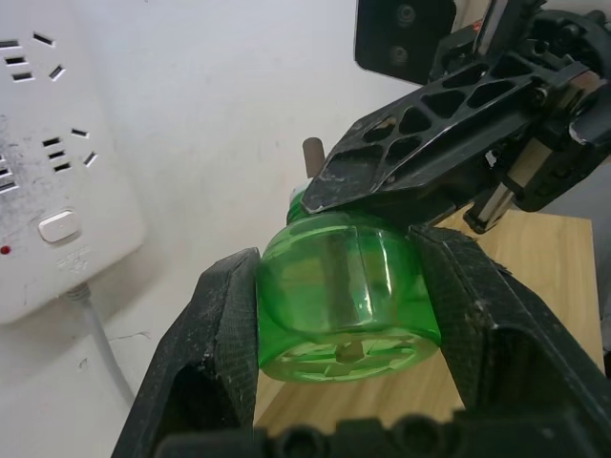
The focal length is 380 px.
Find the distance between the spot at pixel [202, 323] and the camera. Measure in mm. 68 mm
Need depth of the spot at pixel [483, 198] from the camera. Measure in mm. 134 mm
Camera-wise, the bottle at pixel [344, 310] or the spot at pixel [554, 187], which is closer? the bottle at pixel [344, 310]
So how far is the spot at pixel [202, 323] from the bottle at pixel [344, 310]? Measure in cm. 3.2 cm
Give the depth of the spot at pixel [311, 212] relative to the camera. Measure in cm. 10.2 cm
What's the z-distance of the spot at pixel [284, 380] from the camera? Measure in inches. 4.1 in
